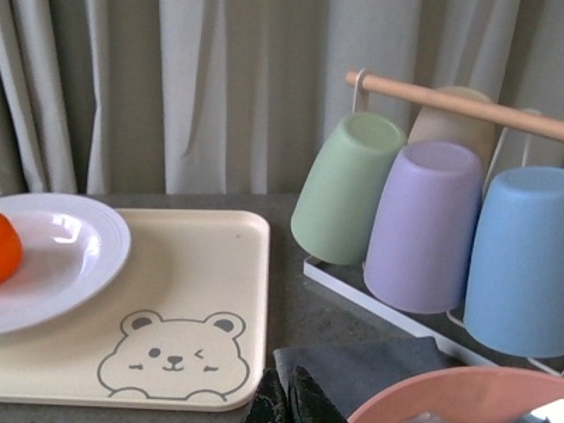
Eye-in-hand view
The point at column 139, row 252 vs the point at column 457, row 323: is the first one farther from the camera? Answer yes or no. yes
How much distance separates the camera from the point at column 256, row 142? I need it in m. 0.64
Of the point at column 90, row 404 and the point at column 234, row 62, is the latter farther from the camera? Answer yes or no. yes
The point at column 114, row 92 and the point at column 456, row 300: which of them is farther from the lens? point at column 114, row 92
